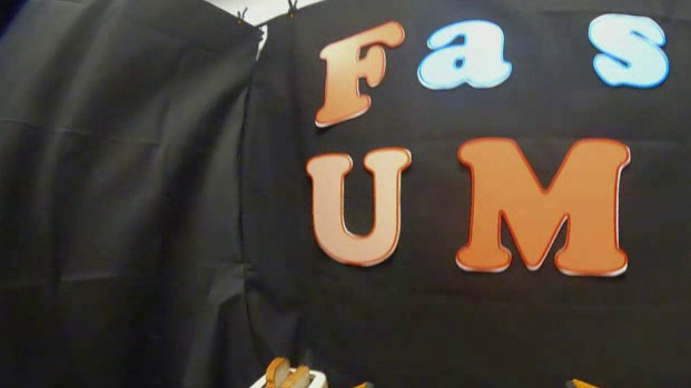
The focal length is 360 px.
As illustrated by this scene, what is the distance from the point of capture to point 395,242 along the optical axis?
0.85m

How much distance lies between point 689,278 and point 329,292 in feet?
2.91

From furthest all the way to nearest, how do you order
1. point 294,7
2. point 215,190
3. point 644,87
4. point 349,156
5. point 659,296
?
point 294,7
point 215,190
point 349,156
point 644,87
point 659,296

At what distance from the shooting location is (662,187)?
1.733 feet

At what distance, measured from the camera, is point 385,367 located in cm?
84.9

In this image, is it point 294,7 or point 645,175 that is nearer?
point 645,175

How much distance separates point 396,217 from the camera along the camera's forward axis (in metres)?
0.86

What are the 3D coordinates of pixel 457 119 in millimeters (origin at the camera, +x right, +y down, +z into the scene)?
(247, -201, 798)

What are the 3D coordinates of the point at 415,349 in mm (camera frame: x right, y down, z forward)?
(151, 434, 804)

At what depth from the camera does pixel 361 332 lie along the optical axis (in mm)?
896

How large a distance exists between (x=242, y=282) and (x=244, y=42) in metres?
0.91

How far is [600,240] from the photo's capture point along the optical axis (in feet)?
1.95

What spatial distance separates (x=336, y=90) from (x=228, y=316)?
2.614 feet

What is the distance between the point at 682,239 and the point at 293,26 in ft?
4.43

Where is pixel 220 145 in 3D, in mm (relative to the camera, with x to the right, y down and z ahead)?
(-400, -178, 1094)

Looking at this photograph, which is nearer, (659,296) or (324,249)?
(659,296)

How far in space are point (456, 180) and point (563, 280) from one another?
345 millimetres

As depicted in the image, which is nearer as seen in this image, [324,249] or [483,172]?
[483,172]

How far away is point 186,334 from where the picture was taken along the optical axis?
938 mm

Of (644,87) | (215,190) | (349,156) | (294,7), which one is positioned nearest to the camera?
(644,87)

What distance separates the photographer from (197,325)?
3.164ft

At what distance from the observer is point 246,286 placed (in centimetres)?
107.1

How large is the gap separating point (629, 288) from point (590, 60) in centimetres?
59.8
